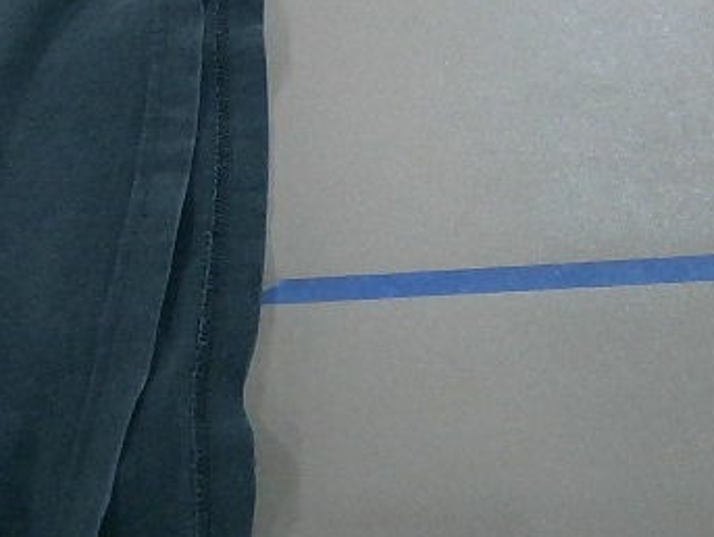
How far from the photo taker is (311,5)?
0.417 meters

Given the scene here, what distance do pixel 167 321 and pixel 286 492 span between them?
7.8cm

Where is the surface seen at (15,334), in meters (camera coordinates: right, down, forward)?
(-0.129, 0.025, 0.364)

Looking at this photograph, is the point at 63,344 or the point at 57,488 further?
the point at 63,344

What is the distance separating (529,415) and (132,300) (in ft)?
0.500

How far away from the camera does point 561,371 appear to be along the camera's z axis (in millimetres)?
335

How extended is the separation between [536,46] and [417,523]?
7.74 inches

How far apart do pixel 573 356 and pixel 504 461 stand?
0.044 m

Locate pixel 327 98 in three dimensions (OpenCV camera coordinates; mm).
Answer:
(-12, -70, 395)

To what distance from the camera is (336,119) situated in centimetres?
39.1

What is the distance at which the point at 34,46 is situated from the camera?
0.419 m

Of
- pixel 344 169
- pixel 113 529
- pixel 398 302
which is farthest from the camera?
pixel 344 169

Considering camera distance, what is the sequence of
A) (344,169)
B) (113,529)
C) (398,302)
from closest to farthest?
(113,529)
(398,302)
(344,169)

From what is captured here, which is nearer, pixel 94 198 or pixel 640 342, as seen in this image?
pixel 640 342

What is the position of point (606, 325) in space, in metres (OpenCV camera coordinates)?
(0.088, 0.020, 0.340)

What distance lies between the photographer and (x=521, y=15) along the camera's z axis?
0.399 m

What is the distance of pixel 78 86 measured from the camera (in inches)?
16.03

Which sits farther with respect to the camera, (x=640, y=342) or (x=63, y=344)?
(x=63, y=344)

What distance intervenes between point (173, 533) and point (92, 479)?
1.43 inches

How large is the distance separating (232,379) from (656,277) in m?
0.157

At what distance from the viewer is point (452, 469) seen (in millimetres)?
326

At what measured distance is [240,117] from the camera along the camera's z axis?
39.4cm

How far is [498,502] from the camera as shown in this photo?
32.0 cm
